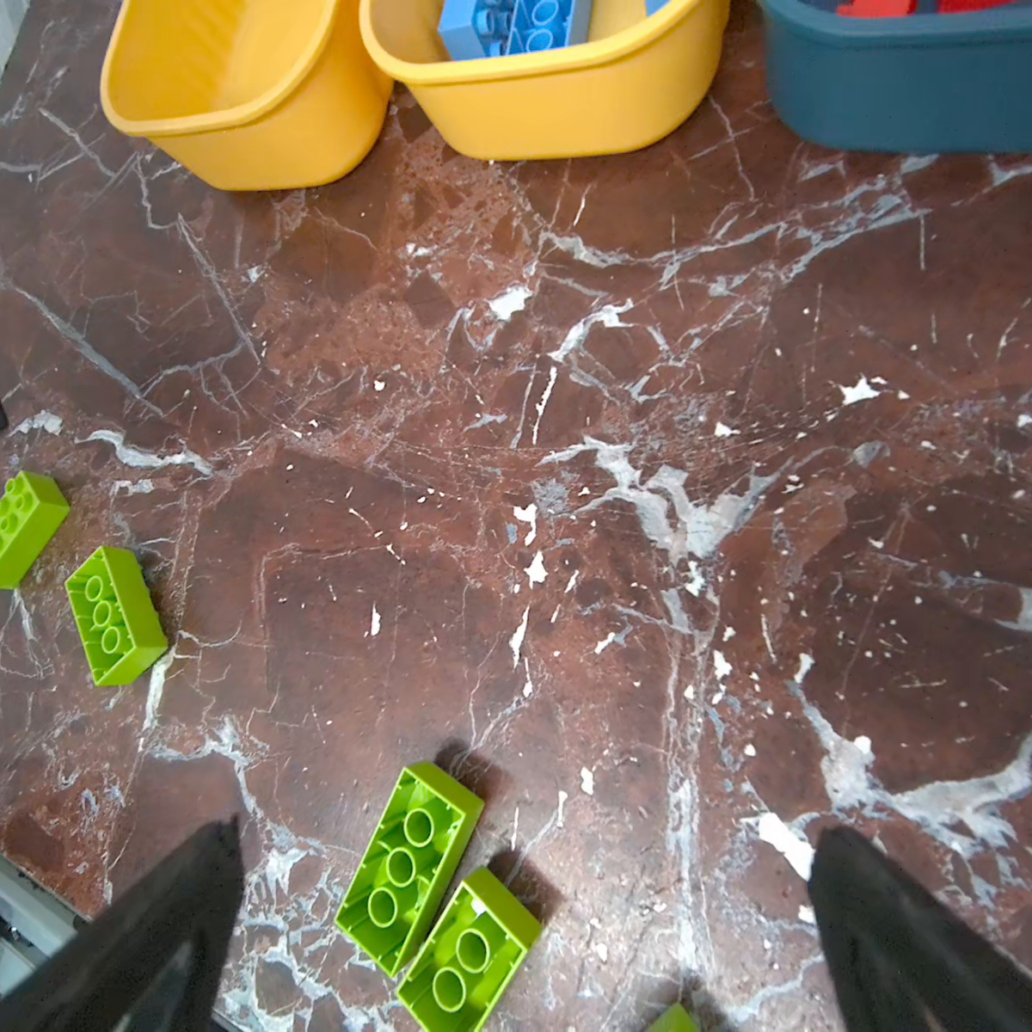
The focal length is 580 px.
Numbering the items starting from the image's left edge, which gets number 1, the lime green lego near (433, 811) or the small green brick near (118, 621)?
The small green brick.

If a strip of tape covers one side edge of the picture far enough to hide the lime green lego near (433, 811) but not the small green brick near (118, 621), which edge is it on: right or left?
Right.

